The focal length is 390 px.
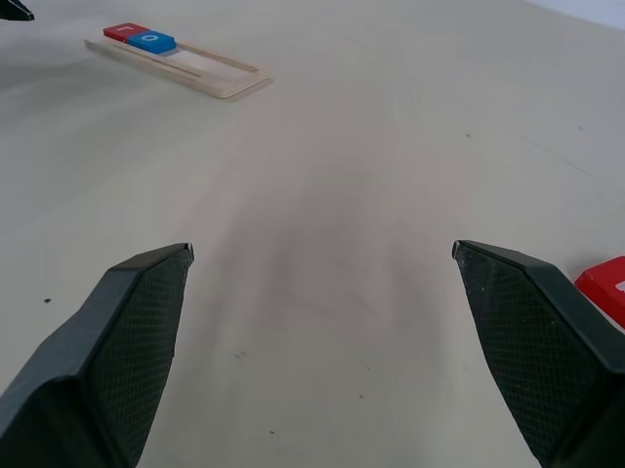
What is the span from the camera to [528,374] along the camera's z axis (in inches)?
2.79

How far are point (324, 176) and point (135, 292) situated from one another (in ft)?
0.54

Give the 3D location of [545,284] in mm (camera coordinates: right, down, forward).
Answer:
(43, 9, 70)

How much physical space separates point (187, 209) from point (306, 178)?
2.65 inches

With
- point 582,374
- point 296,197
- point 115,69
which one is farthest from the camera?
point 115,69

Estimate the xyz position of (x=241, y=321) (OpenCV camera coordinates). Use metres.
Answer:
(-0.026, 0.034, 0.149)

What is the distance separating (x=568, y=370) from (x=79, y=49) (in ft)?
1.28

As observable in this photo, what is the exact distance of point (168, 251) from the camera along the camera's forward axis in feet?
0.30

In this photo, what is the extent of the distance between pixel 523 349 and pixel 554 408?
1.1cm

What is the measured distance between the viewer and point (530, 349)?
7.0cm

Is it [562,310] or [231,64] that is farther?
[231,64]

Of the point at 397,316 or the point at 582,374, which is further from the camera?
the point at 397,316

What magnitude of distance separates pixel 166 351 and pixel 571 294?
0.08 metres

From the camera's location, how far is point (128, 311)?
6.6cm

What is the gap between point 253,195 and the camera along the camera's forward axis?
0.675ft

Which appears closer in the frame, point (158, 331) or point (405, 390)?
point (158, 331)

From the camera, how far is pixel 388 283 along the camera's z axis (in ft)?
0.55

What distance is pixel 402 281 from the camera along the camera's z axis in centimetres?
16.8

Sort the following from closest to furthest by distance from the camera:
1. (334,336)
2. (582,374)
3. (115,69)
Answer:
(582,374), (334,336), (115,69)

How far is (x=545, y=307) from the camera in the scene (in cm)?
6.7

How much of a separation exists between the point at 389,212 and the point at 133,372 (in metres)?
0.16

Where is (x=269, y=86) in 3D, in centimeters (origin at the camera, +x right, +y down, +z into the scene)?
(-3.0, -11.3, 29.5)

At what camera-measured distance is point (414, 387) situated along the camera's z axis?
130 mm
